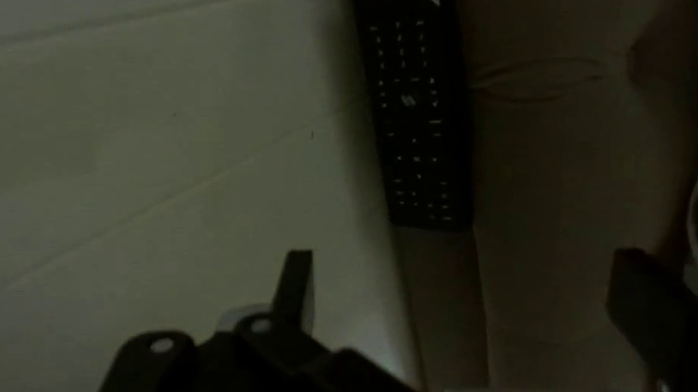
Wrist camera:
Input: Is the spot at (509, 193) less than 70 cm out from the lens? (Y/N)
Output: Y
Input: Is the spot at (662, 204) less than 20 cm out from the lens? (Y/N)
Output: N
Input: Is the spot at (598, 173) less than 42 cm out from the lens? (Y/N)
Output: Y
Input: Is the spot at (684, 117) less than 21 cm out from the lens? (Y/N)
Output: N
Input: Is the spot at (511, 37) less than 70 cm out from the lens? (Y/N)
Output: Y
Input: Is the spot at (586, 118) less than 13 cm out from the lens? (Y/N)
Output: N
